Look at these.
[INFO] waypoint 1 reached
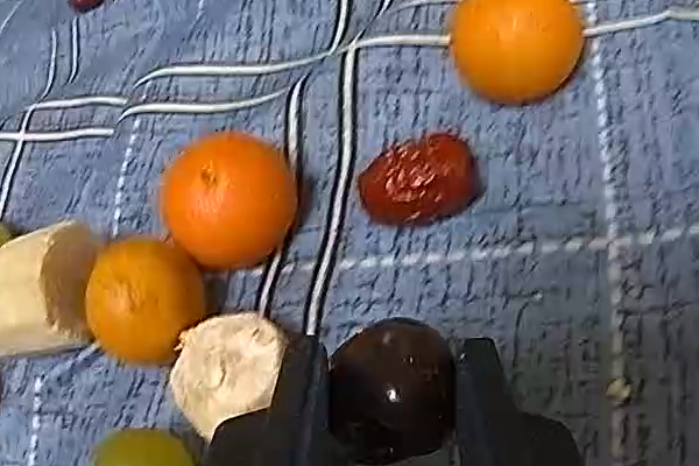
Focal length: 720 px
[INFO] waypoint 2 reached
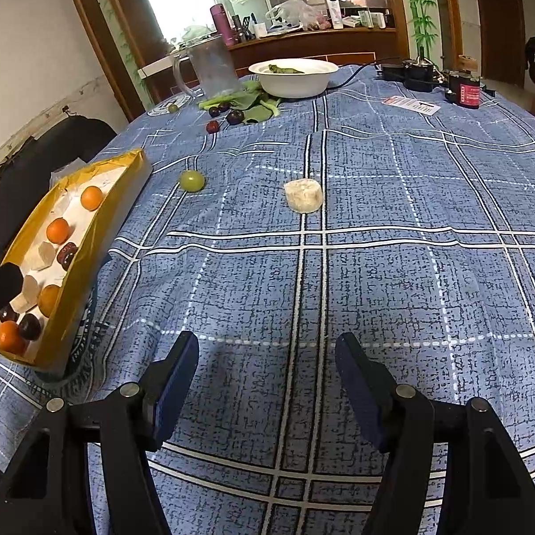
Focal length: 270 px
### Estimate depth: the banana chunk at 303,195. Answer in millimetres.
203 mm

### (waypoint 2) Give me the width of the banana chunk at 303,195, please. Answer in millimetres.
29 mm

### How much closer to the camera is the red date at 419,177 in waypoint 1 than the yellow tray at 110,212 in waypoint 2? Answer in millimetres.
76 mm

